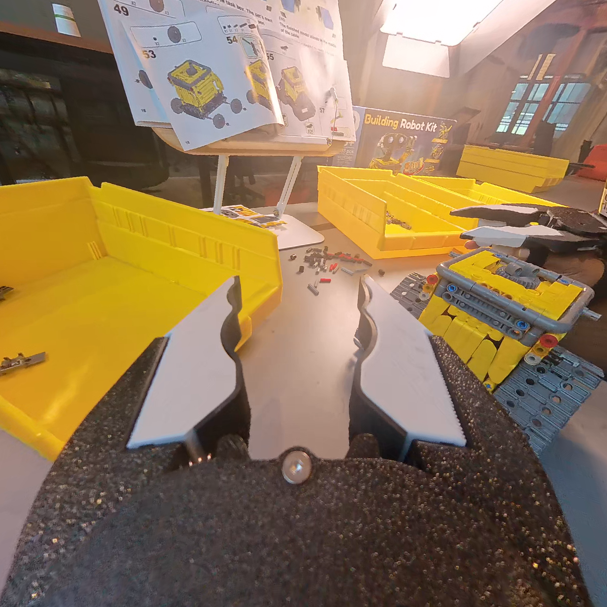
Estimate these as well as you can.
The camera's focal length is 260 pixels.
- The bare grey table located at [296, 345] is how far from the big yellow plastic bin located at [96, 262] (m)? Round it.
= 0.30
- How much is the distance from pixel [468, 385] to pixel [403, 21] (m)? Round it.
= 0.85
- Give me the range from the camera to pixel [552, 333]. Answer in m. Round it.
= 0.16
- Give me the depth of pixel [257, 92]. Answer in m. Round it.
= 0.32
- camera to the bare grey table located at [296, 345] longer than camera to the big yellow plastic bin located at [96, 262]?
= Nope.
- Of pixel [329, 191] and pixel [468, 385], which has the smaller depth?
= pixel [468, 385]
